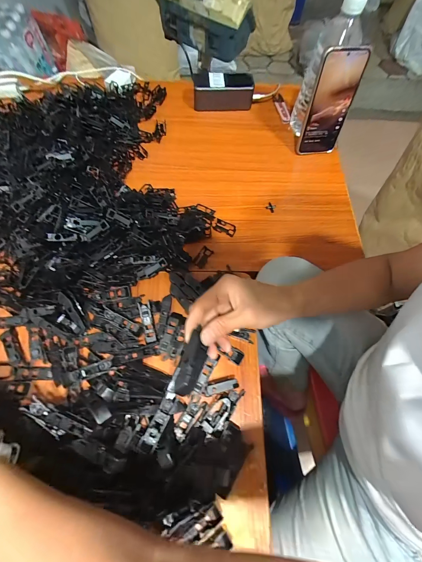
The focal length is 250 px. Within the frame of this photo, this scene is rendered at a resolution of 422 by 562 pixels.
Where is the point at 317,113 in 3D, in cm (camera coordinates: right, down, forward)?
(19.3, -30.4, 45.9)

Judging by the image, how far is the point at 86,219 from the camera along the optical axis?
388 millimetres

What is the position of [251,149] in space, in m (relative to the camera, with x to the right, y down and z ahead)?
(0.084, -0.274, 0.526)

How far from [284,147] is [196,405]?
51.8 centimetres

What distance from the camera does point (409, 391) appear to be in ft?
0.658

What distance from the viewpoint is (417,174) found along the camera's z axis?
586 millimetres

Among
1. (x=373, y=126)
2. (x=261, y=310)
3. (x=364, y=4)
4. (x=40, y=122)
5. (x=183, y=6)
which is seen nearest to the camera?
(x=261, y=310)

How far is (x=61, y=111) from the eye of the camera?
45.1 centimetres

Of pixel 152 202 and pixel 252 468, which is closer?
pixel 252 468

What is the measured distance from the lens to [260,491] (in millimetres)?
317

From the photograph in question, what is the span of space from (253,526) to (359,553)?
20.0 cm

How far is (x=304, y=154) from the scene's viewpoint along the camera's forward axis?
1.699ft

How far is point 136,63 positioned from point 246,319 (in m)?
1.624

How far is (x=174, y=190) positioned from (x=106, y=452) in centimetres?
41.3

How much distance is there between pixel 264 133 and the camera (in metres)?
0.546

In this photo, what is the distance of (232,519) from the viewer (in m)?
0.303

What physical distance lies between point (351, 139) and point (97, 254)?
1.494 m

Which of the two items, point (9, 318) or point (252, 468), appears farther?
point (9, 318)

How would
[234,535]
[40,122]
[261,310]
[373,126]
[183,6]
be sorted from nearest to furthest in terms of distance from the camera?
[261,310], [234,535], [40,122], [183,6], [373,126]

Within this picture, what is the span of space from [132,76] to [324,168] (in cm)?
48.0

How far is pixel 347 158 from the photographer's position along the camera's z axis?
140.1 cm

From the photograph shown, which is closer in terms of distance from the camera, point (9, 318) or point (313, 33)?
point (9, 318)

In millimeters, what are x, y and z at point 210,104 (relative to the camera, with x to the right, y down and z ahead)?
(0, -386, 554)
